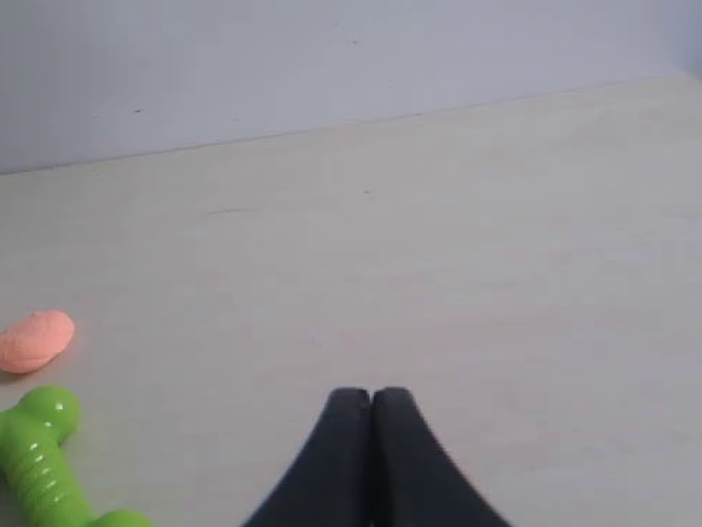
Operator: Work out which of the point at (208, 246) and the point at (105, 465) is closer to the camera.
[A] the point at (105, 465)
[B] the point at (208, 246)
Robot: [A] the point at (105, 465)
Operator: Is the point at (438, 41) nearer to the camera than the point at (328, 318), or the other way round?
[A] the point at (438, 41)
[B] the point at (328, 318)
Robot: [B] the point at (328, 318)
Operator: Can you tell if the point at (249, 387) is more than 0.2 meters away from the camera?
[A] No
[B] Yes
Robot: [B] Yes
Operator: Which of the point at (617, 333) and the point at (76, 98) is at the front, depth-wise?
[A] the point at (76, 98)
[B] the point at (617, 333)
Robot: [B] the point at (617, 333)
